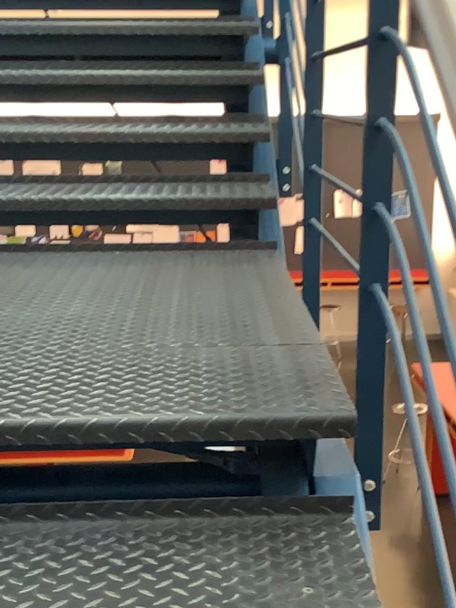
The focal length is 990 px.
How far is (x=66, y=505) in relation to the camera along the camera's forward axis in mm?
1479

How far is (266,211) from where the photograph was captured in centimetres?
306

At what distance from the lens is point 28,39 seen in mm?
3725

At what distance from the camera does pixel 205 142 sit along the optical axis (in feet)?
10.9

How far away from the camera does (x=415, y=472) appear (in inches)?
53.5

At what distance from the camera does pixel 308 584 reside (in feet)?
4.14

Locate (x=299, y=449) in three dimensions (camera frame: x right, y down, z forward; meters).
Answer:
(0.12, 0.24, 1.59)

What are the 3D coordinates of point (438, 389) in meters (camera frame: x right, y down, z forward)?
(0.26, 0.11, 1.21)

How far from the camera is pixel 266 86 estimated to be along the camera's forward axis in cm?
341

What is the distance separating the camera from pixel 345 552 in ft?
4.41

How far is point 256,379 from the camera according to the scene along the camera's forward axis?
5.25 feet

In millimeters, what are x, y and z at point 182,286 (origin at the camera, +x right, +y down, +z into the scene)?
(-107, -40, 2351)

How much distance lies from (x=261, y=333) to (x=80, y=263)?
0.90m

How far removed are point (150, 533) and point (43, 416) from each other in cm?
23
